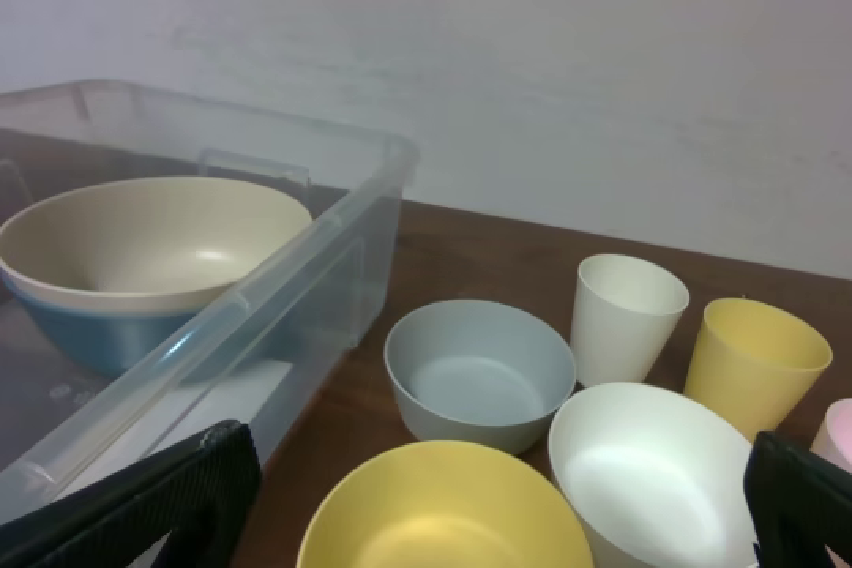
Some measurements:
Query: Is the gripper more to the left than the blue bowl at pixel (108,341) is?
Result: No
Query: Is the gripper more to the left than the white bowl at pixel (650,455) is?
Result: Yes
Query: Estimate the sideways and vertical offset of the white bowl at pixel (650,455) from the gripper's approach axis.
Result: Right 3.8 inches, then down 6.3 inches
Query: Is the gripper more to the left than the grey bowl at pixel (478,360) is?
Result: No
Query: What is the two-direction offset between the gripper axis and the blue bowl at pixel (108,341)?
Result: Left 8.0 inches, then down 2.7 inches
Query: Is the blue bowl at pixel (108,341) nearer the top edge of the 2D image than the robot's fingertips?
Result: Yes
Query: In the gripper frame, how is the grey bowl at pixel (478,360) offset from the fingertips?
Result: Left 0.5 inches, then down 5.5 inches, then forward 9.8 inches
